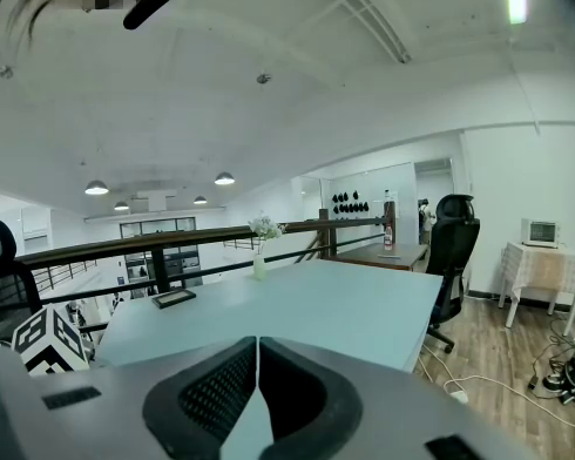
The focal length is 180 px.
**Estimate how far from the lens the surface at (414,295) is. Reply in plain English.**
The camera is 0.54 m from the surface at (414,295).

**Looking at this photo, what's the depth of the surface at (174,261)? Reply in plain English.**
5.69 m from the camera.

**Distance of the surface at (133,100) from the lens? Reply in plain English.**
1.91 m from the camera.

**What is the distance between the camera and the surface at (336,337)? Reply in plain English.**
It's about 0.36 m away.

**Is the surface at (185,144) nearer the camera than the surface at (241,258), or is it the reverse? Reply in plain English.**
That's the surface at (185,144).

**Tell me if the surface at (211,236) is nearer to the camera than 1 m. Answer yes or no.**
yes

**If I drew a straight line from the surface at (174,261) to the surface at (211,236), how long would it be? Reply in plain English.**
Somewhere around 6.23 m.

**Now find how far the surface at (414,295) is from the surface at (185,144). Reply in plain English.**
4.72 m or so.

